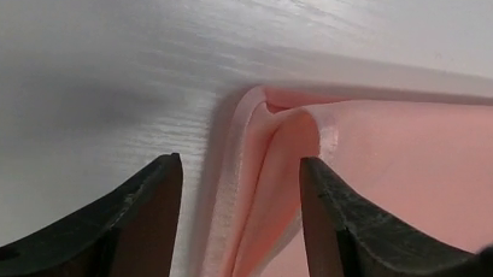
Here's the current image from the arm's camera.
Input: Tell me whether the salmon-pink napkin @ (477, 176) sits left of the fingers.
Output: Nope.
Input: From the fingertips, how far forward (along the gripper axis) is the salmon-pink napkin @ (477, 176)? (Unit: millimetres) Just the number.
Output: 45
